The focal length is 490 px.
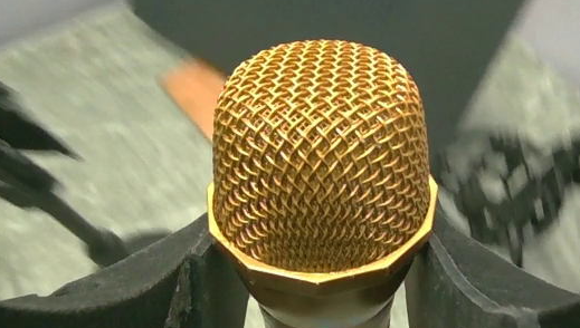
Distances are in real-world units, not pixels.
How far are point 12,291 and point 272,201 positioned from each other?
0.514m

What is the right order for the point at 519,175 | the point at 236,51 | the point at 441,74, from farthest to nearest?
1. the point at 236,51
2. the point at 441,74
3. the point at 519,175

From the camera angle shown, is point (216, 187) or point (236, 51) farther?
point (236, 51)

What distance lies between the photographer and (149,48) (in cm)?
65.6

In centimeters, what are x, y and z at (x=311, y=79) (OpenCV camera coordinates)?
(0.4, -1.5, 8.4)

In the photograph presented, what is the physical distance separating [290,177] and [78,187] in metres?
0.531

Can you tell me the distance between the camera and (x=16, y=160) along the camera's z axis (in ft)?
0.802

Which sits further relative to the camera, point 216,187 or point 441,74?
point 441,74

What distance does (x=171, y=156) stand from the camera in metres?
0.577

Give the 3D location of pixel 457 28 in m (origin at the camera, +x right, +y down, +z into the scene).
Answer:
(0.145, -0.118, 0.402)

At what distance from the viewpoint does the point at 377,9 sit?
1.442 feet

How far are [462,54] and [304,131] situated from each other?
37.3 cm

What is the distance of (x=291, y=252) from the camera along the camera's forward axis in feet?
0.288

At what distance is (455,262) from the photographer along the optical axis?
8.5cm

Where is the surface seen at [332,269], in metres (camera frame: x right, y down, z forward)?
(0.008, 0.019, 0.087)

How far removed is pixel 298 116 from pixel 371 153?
1.4 cm

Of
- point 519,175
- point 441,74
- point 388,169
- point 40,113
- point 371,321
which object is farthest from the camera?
point 40,113

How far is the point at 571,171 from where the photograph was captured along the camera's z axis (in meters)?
0.349

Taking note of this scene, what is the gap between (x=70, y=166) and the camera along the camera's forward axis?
575 mm

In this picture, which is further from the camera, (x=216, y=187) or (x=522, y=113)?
(x=522, y=113)

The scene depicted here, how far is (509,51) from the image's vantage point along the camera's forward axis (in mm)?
640

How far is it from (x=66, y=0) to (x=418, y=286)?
722 mm

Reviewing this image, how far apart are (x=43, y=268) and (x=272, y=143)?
51.3 cm
